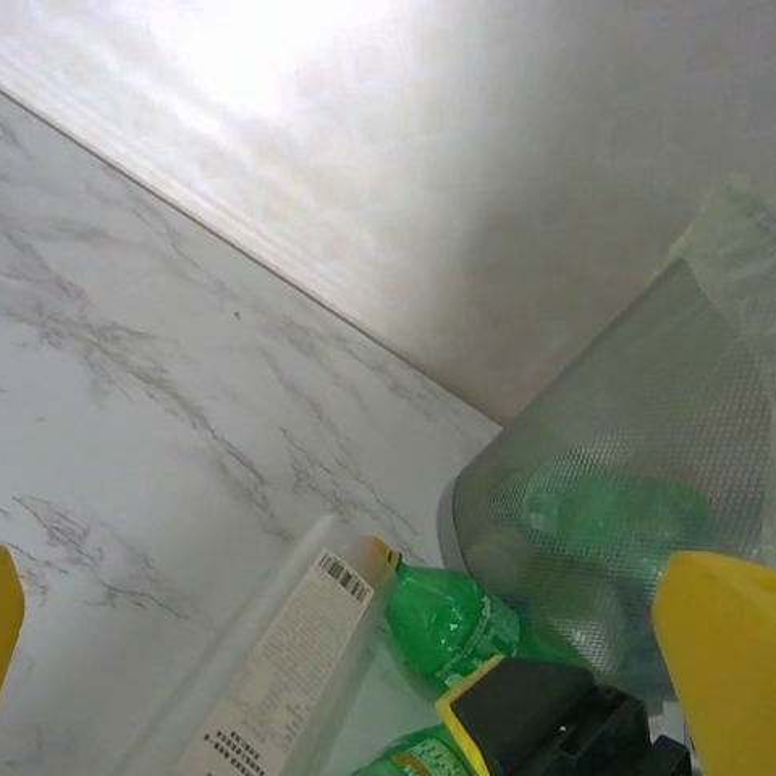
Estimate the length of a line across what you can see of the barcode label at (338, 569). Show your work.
Actual size ≈ 2.8 cm
Endpoints: (323, 556), (366, 595)
Size in pixels = √((366 − 323)² + (595 − 556)²) = 58 px
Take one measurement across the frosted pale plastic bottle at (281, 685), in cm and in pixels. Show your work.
Actual size ≈ 5.7 cm
Endpoints: (219, 637), (329, 722)
Size in pixels = √((329 − 219)² + (722 − 637)²) = 139 px
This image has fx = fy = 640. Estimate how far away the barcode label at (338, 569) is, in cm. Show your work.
Distance from the camera = focal length × actual size / size in pixels = 640 × 2.8 / 58 = 30.9 cm
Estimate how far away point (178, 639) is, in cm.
29.6
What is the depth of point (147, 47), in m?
0.49
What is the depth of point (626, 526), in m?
0.35
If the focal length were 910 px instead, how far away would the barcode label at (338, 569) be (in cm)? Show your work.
Distance from the camera = focal length × actual size / size in pixels = 910 × 2.8 / 58 = 43.9 cm
